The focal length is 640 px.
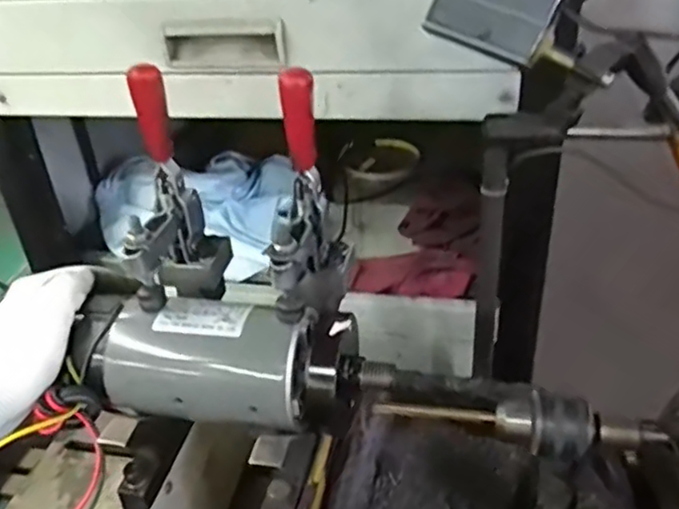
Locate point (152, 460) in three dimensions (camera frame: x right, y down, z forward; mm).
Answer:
(-123, 136, 421)

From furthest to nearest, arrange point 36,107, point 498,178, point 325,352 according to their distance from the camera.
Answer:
point 36,107
point 498,178
point 325,352

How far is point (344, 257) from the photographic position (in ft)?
1.503

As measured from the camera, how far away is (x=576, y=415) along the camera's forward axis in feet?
1.300

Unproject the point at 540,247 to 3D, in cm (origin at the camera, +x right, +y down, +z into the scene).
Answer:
(18.6, -0.6, 60.3)

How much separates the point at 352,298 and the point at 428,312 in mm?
82

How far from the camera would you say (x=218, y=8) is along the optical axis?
1.704 ft

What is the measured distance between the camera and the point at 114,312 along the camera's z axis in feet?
1.398

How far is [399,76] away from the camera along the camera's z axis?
0.525 m

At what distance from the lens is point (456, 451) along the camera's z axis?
1.758ft

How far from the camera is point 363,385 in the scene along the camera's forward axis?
1.337 ft

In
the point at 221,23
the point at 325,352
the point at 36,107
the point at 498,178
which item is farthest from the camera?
the point at 36,107

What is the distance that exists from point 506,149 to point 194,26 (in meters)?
0.279

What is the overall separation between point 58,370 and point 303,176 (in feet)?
0.660

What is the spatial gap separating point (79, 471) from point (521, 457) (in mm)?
410

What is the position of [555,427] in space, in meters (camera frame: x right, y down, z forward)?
(0.131, 0.105, 0.395)

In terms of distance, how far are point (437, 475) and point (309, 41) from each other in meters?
0.365

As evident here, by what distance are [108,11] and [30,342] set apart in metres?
0.301

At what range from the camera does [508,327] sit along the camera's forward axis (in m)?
0.646

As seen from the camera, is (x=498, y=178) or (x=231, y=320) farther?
(x=498, y=178)

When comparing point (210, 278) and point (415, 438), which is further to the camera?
point (415, 438)

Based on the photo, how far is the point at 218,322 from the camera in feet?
1.341

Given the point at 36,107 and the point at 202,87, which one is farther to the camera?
the point at 36,107
